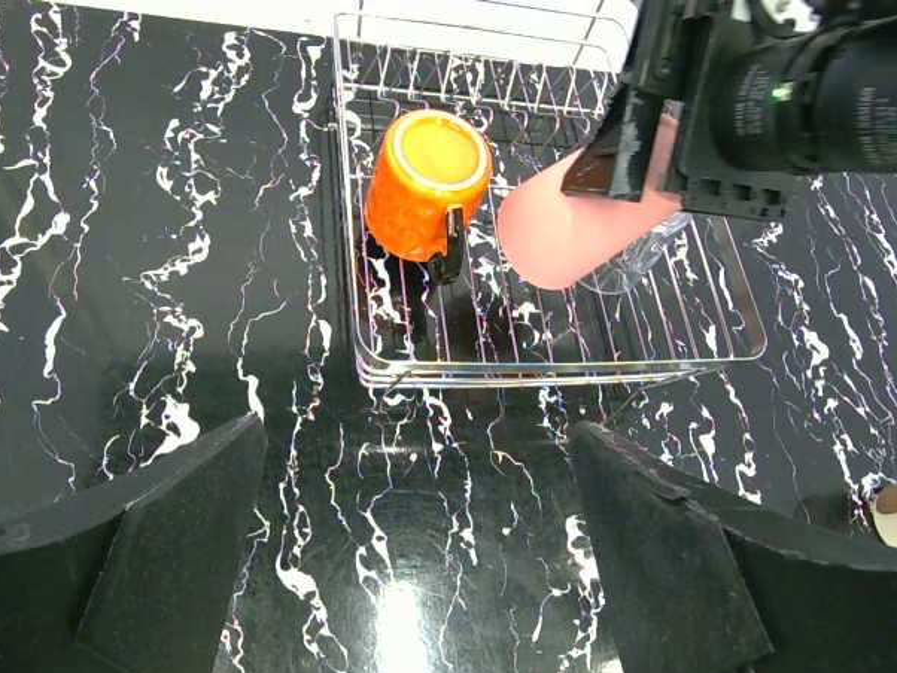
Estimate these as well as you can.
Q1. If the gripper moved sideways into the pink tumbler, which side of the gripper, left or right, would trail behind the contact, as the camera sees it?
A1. left

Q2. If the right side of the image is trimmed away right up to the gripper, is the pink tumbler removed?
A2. yes

